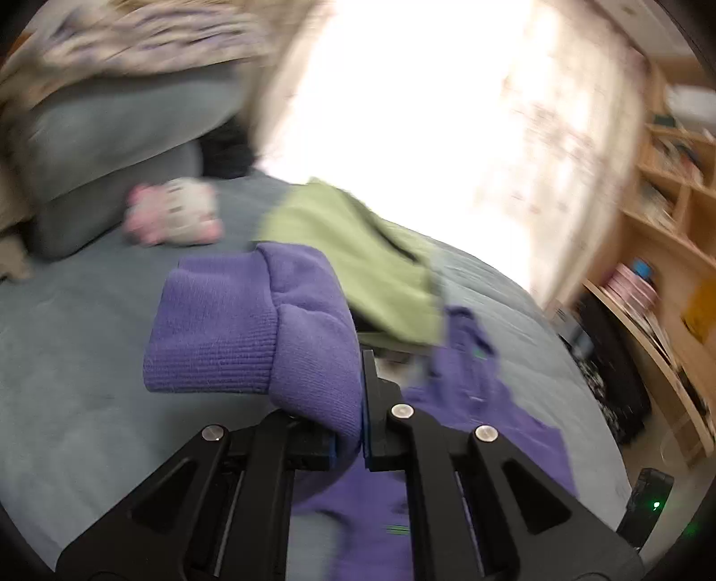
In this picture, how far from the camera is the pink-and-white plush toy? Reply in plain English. Looking through the camera, the pink-and-white plush toy is about 50.8cm away.
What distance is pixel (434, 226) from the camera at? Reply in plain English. The picture puts pixel (434, 226) at a depth of 143.4cm.
